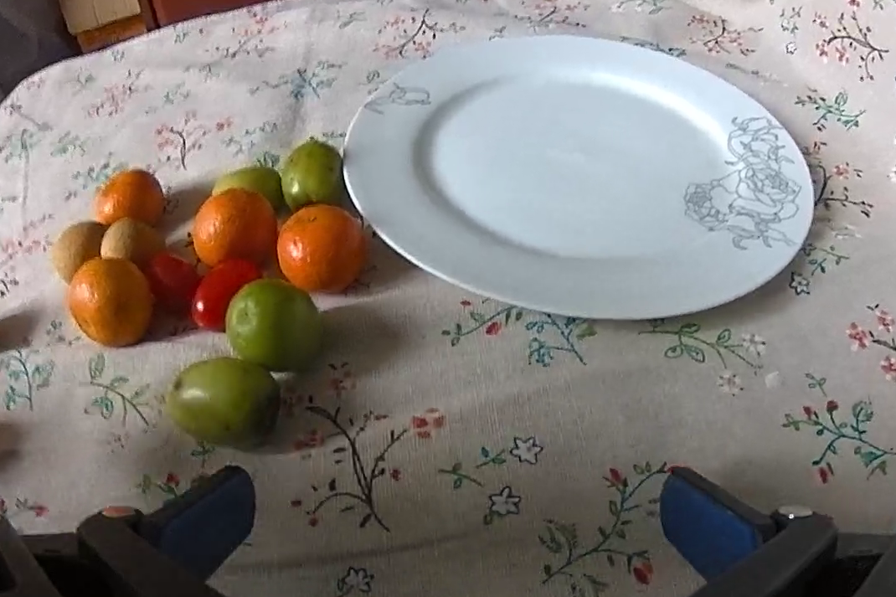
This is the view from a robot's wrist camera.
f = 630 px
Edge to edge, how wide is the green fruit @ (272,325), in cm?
Looks like 3.0 centimeters.
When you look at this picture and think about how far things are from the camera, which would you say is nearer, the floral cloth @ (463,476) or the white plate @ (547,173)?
That would be the floral cloth.
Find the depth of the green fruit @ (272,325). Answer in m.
Estimated at 0.181 meters.
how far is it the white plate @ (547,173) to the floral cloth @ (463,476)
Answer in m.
Around 0.141 meters.
